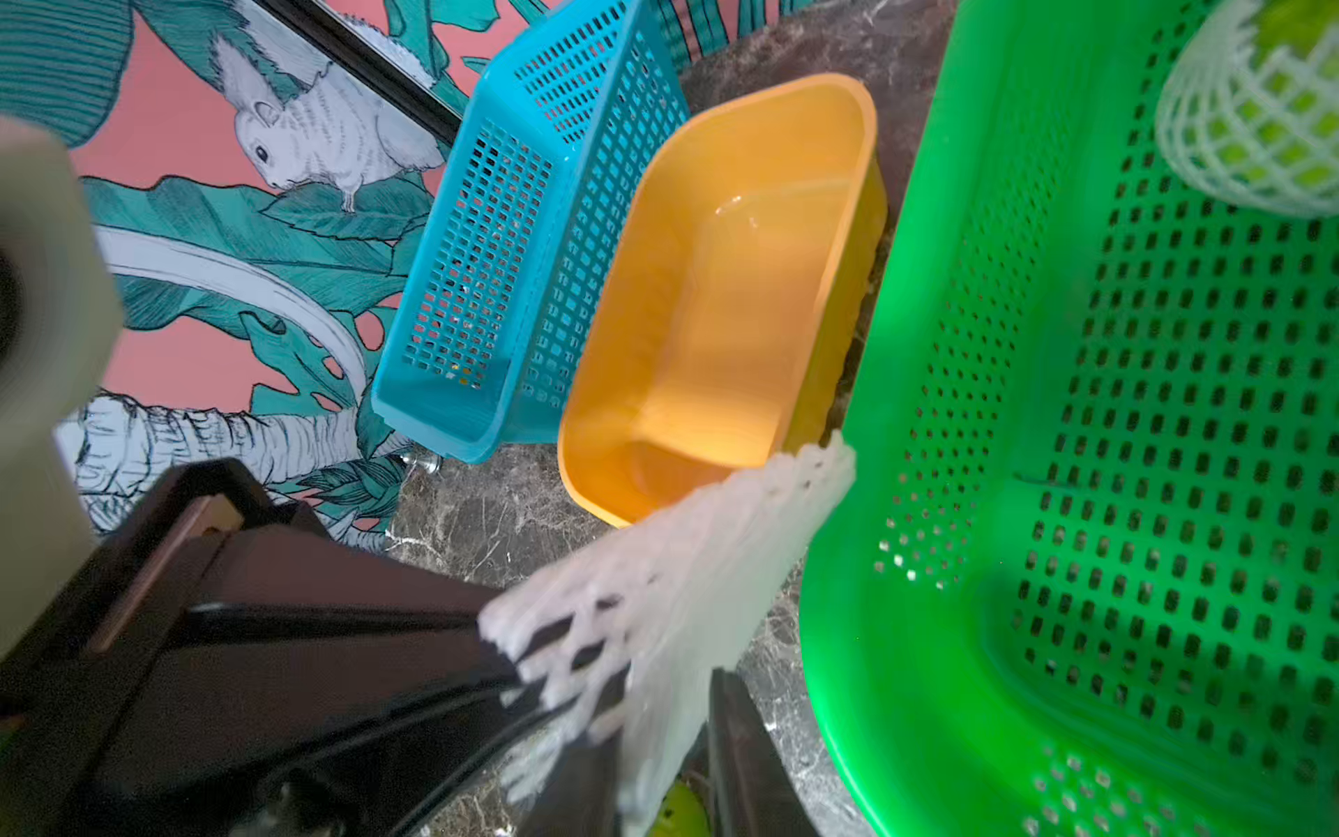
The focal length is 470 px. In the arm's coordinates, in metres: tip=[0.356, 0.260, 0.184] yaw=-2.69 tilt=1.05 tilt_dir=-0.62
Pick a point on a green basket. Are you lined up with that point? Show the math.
Green basket: pixel (1071, 600)
Where the gripper would land if lowered vertically: (812, 681)
Error right in the picture ≈ 0.068 m
Error up in the picture ≈ 0.026 m
Picture right, in the arm's axes = (cos(yaw), sin(yaw)) = (cos(-2.69), sin(-2.69)) = (-0.900, -0.436)
Picture up, in the arm's axes = (-sin(yaw), cos(yaw)) = (0.436, -0.900)
Move = error right × picture right + error up × picture up = 0.068 × (-0.900, -0.436) + 0.026 × (0.436, -0.900) = (-0.050, -0.053) m
Goal = tip + move = (0.356, 0.260) + (-0.050, -0.053) = (0.306, 0.207) m
Distance to move = √((-0.050)² + (-0.053)²) = 0.073 m
Lined up (within 0.02 m)? 0.073 ≥ 0.02, so no
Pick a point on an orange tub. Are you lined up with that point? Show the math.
Orange tub: pixel (722, 326)
Where the gripper would land if lowered vertically: (812, 681)
Error right in the picture ≈ -0.075 m
Error up in the picture ≈ 0.199 m
Picture right, in the arm's axes = (cos(yaw), sin(yaw)) = (cos(-2.69), sin(-2.69)) = (-0.900, -0.436)
Picture up, in the arm's axes = (-sin(yaw), cos(yaw)) = (0.436, -0.900)
Move = error right × picture right + error up × picture up = -0.075 × (-0.900, -0.436) + 0.199 × (0.436, -0.900) = (0.154, -0.146) m
Goal = tip + move = (0.356, 0.260) + (0.154, -0.146) = (0.510, 0.114) m
Distance to move = √(0.154² + (-0.146)²) = 0.212 m
Lined up (within 0.02 m)? 0.212 ≥ 0.02, so no
